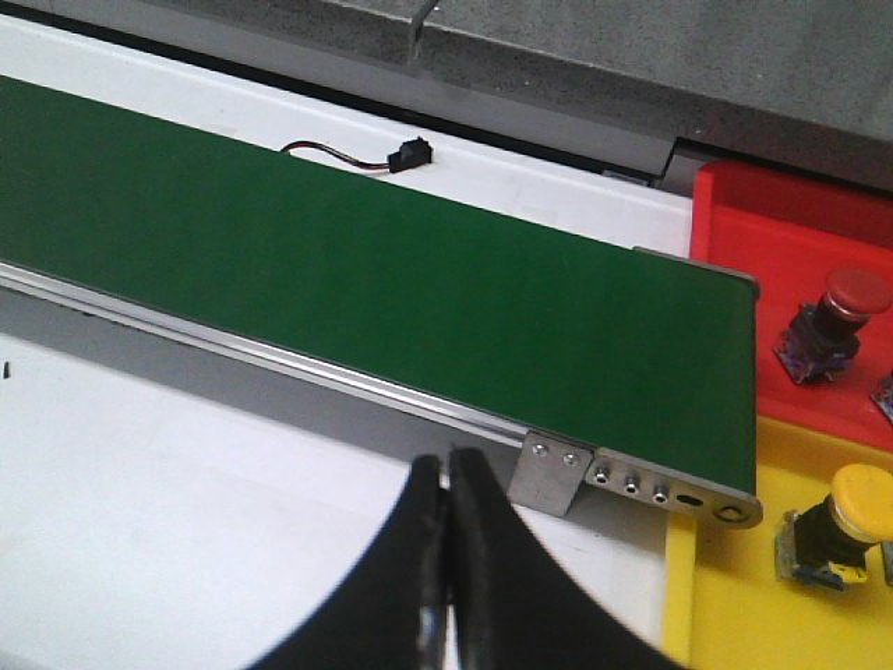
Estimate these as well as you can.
Measuring sideways from the green conveyor, which edge of the frame, right or left, could a ruler reach only in the longest distance? Return JSON.
=> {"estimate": "left"}
After a 90-degree clockwise rotation of the image, is the red button located at <857, 289> positioned below or above the green conveyor? Return JSON.
=> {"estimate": "below"}
If the yellow tray located at <733, 617> were knocked straight sideways toward the closer of the photo's left and right edges, which edge would it head for, right or left? Return JSON.
=> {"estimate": "right"}
